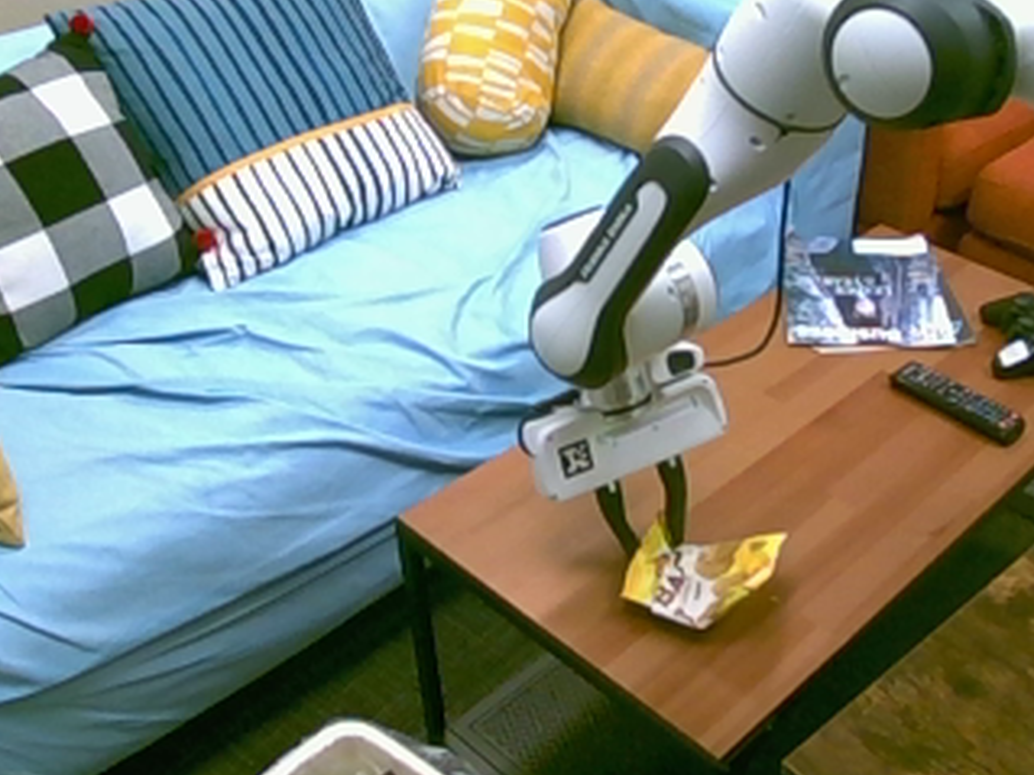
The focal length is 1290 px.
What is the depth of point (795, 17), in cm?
88.5
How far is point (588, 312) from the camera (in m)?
1.040
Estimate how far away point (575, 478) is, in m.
1.214
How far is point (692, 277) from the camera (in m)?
1.117
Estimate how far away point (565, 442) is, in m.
1.207
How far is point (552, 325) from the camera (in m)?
1.061
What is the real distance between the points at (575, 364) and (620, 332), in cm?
5.0
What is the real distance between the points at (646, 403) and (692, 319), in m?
0.136
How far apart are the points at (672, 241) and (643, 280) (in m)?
0.044
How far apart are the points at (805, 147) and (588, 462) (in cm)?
40.2
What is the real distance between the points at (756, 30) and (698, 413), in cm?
45.2
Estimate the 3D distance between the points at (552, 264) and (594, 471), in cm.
20.3
